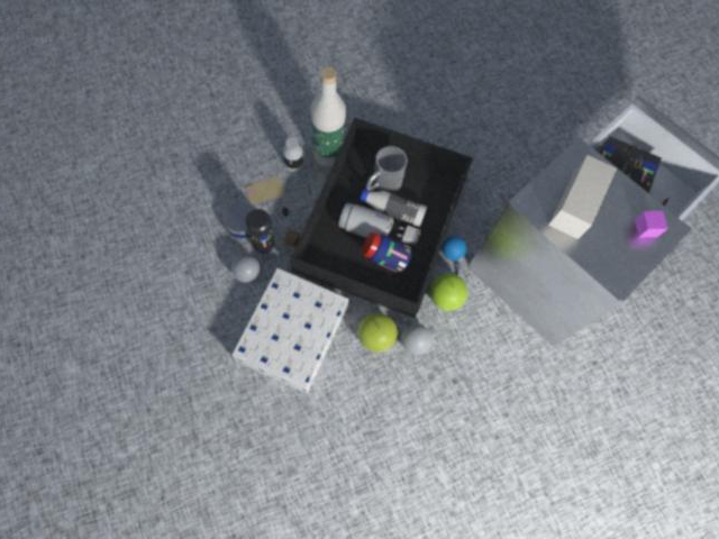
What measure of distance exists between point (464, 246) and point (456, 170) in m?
0.221

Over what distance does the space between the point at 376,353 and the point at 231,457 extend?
0.375 meters

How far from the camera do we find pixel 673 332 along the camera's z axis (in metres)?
1.370

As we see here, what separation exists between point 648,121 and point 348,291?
70.5cm

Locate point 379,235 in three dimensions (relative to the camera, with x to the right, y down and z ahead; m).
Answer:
(0.043, -0.075, 1.318)

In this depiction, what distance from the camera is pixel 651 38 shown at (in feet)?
5.481

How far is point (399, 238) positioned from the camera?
141.2 cm

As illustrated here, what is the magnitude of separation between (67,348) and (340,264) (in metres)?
0.627

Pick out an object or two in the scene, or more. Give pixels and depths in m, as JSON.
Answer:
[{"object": "jar", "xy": [387, 252], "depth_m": 1.310}, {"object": "can", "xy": [237, 219], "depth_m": 1.372}, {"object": "box", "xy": [291, 330], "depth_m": 1.259}, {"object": "ball", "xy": [454, 248], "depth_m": 1.355}]

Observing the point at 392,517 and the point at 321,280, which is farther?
the point at 321,280

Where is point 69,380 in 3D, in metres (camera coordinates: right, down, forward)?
(-0.621, 0.236, 1.255)

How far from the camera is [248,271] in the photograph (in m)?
1.306

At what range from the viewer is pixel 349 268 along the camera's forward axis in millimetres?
1378

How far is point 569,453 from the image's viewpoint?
4.142 ft

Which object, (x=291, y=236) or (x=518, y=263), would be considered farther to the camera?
(x=291, y=236)

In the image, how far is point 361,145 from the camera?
149.7cm

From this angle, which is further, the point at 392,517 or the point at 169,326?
the point at 169,326

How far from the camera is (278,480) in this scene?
1210 mm
